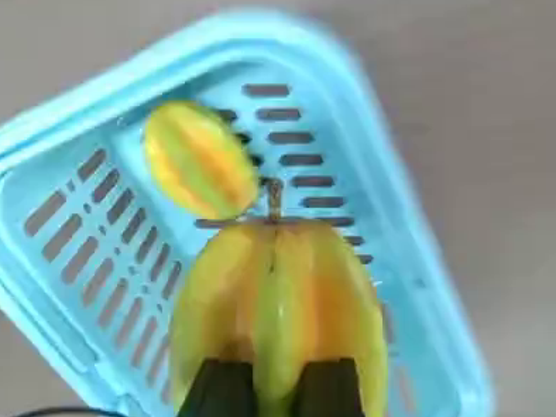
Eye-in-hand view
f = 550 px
**To reach the fruit @ (198, 159), does the basket @ (59, 222) need to go left or right, judging by the image?
[1] right
[2] left**
1

**Against the basket @ (59, 222), is the fruit @ (198, 159) down or up in the picture?
[1] up
[2] down**
1

**Quick check: is the fruit @ (198, 159) less than 3.7 in wide?
[1] Yes
[2] No**
1

